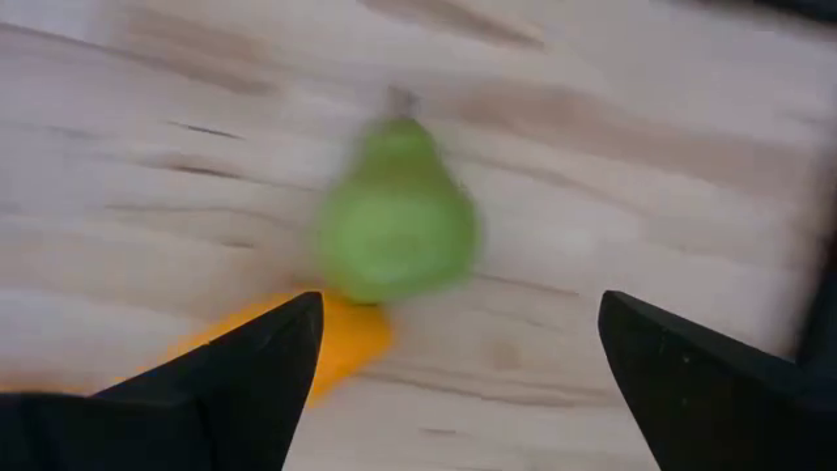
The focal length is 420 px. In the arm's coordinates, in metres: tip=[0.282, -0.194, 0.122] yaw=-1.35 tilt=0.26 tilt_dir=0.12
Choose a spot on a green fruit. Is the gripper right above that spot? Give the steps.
Green fruit: at (396, 241)
Going straight down, the gripper lands at: (440, 263)
Error right in the image ≈ -0.018 m
Error up in the image ≈ 0.010 m
Image right, in the arm's axes = (cos(yaw), sin(yaw)) = (cos(-1.35), sin(-1.35)) = (0.219, -0.976)
Image up, in the arm's axes = (-sin(yaw), cos(yaw)) = (0.976, 0.219)
Move = error right × image right + error up × image up = -0.018 × (0.219, -0.976) + 0.010 × (0.976, 0.219) = (0.006, 0.020) m
Goal = tip + move = (0.282, -0.194) + (0.006, 0.020) = (0.288, -0.174) m
Distance to move = √(0.006² + 0.020²) = 0.021 m
Lined up (within 0.02 m)? 0.021 ≥ 0.02, so no
